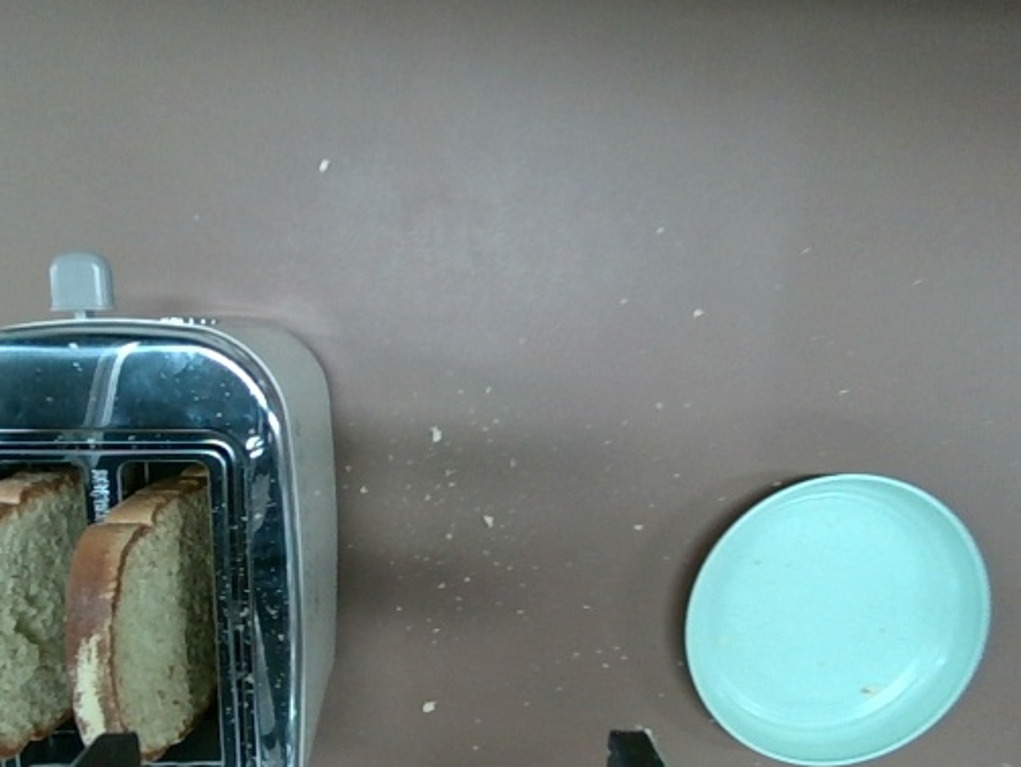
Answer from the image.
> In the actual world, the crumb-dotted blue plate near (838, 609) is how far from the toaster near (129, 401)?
About 46.3 cm
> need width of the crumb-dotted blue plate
About 19.9 cm
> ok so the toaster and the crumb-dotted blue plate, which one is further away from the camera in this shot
The crumb-dotted blue plate
